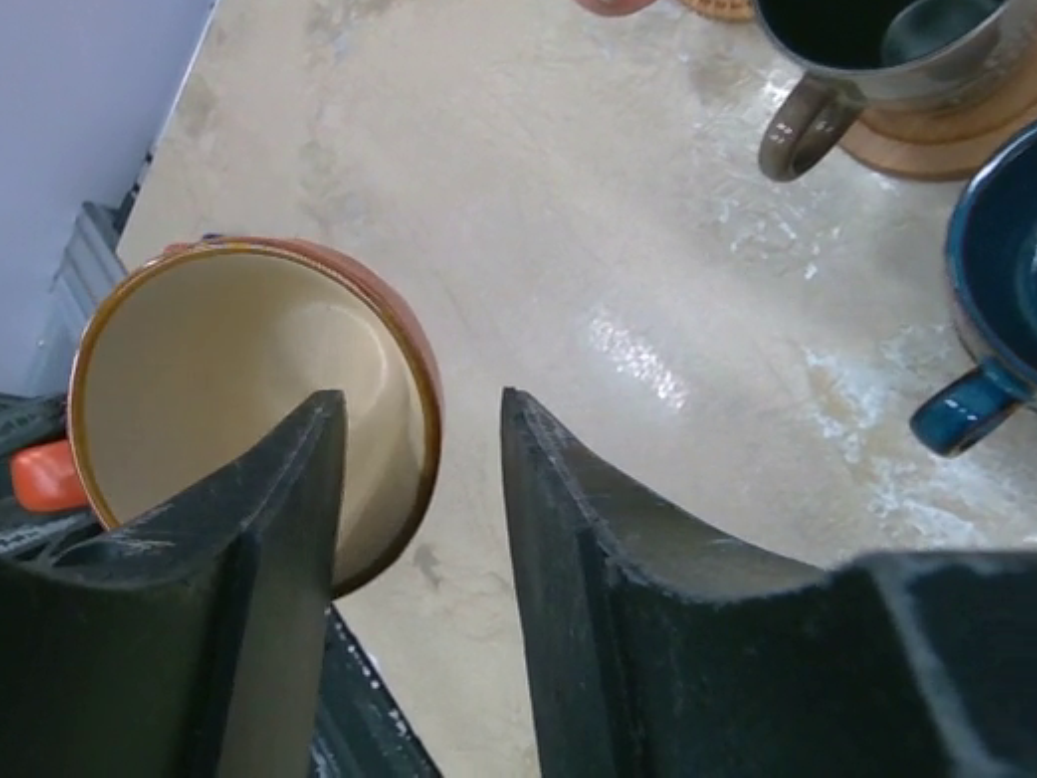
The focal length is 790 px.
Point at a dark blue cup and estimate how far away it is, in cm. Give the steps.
Position in the image: (996, 245)
Endpoints: (979, 172), (979, 438)
Apparent size = 438 − 172 = 266 px
Real size ≈ 6.7 cm
Distance from the camera = focal length × real size / apparent size = 790 × 6.7 / 266 = 19.9 cm
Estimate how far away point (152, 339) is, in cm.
13.6
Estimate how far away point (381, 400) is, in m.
0.140
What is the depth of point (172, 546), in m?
0.075
